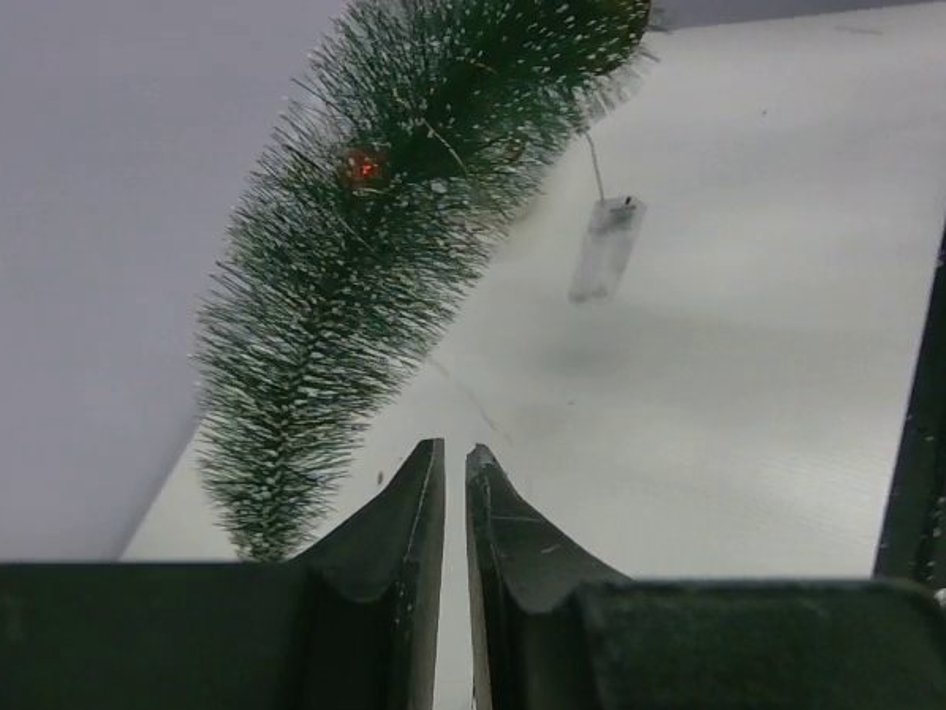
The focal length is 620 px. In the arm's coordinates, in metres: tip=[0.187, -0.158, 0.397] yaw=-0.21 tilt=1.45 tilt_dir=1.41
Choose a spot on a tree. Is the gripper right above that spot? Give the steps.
Tree: pixel (388, 182)
Spot straight below the gripper: (670, 670)
Error right in the picture ≈ -0.023 m
Error up in the picture ≈ 0.108 m
Picture right, in the arm's axes = (cos(yaw), sin(yaw)) = (cos(-0.21), sin(-0.21)) = (0.978, -0.208)
Picture up, in the arm's axes = (-sin(yaw), cos(yaw)) = (0.208, 0.978)
Move = error right × picture right + error up × picture up = -0.023 × (0.978, -0.208) + 0.108 × (0.208, 0.978) = (0.000, 0.110) m
Goal = tip + move = (0.187, -0.158) + (0.000, 0.110) = (0.187, -0.048) m
Distance to move = √(0.000² + 0.110²) = 0.110 m
Lined up (within 0.02 m)? 0.110 ≥ 0.02, so no
